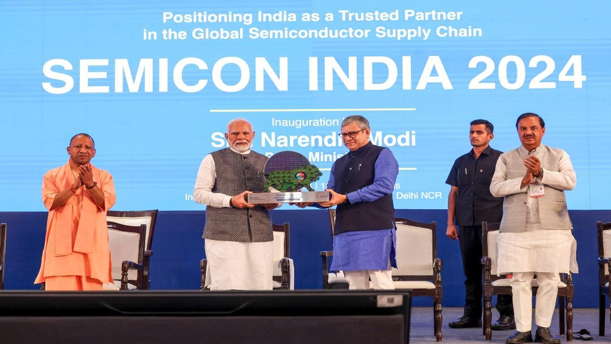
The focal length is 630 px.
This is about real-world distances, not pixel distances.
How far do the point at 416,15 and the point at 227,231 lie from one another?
2768 millimetres

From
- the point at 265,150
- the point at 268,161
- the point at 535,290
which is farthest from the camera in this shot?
the point at 265,150

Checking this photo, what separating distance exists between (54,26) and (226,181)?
283 centimetres

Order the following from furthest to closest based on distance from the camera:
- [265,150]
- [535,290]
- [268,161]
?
[265,150]
[535,290]
[268,161]

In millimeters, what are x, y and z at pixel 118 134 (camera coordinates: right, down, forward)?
(-1505, -306, 5094)

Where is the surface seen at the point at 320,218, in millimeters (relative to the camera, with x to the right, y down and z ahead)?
(120, 383, 5207)

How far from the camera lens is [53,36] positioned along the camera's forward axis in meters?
5.16

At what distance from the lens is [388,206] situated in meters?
3.29

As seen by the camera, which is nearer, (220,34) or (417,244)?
(417,244)

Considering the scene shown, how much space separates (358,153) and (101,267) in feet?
4.98

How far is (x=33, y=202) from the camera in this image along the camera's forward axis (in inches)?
200

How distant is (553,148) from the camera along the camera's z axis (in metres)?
3.62

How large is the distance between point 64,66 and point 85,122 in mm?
491

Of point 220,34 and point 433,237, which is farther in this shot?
point 220,34

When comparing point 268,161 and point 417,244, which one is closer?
point 268,161

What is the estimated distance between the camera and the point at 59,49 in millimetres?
5145

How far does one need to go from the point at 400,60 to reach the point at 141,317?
15.1 ft

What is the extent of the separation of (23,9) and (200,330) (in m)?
5.21

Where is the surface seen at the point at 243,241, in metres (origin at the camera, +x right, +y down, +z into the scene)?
(-0.31, 0.35, 3.17)

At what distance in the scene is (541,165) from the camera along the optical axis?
11.7 feet

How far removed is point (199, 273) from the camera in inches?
204

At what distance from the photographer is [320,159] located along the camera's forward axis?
4969mm

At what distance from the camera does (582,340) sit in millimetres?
3803
